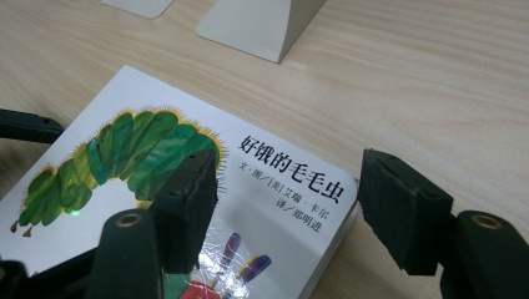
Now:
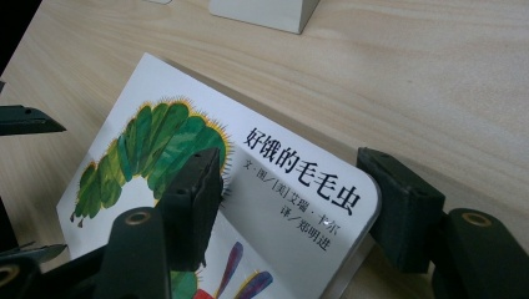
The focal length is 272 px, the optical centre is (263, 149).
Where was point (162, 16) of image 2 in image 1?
[146, 29]
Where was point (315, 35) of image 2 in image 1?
[290, 66]
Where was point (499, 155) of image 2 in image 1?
[423, 165]
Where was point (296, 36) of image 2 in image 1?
[275, 65]
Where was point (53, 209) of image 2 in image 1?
out of view
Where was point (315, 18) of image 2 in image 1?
[291, 53]
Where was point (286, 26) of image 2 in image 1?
[267, 56]
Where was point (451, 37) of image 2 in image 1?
[391, 82]
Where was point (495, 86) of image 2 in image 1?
[420, 118]
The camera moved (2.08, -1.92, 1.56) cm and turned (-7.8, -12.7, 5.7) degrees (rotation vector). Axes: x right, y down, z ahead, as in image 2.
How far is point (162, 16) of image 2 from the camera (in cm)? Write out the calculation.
Same point in image 1: (146, 29)
Lens distortion: small
Corrected for the turn = (146, 29) rotated by (7.8, 12.7, -5.7) degrees = (194, 2)
Disparity in x = 194 - 162 = 32 px
Pixels from centre = 194 - 263 = -69 px
Depth = (focal length * move right - pixels from centre * move ahead) / disparity = (272 * 2.08 - (-69) * 1.56) / 32 = (565.76 - (-107.64)) / 32 = 673.4 / 32 = 21.0 cm
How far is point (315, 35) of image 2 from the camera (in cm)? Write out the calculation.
Same point in image 1: (290, 66)
Lens distortion: small
Corrected for the turn = (290, 66) rotated by (7.8, 12.7, -5.7) degrees = (345, 13)
Disparity in x = 345 - 315 = 30 px
Pixels from centre = 345 - 263 = 82 px
Depth = (focal length * move right - pixels from centre * move ahead) / disparity = (272 * 2.08 - 82 * 1.56) / 30 = (565.76 - 127.92) / 30 = 437.84 / 30 = 14.6 cm
